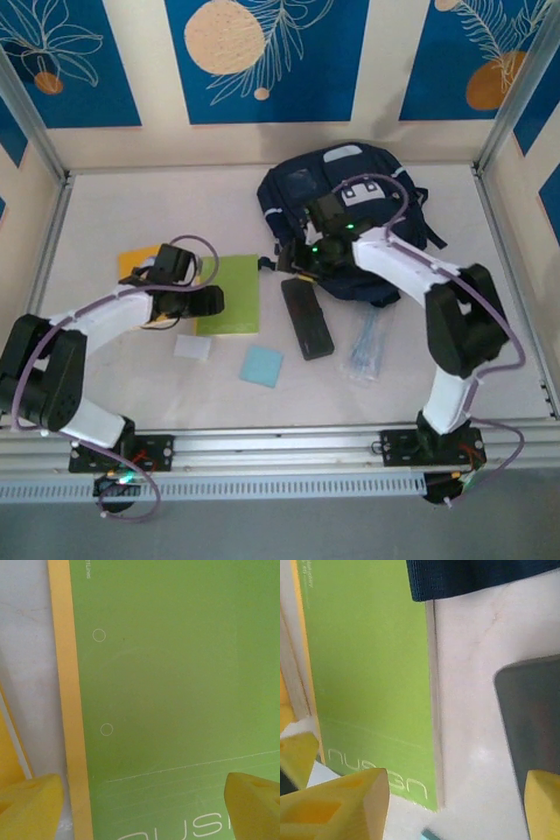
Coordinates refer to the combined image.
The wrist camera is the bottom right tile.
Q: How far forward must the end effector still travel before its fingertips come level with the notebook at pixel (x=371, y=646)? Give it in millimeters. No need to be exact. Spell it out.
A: One hundred fifty-two millimetres
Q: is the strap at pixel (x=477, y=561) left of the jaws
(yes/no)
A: No
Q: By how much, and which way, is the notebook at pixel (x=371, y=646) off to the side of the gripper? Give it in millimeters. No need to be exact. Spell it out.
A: Sixty-seven millimetres left
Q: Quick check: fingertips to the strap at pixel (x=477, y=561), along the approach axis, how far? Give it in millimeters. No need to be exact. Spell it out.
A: One hundred seven millimetres
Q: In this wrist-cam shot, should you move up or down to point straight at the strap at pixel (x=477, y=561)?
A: Up
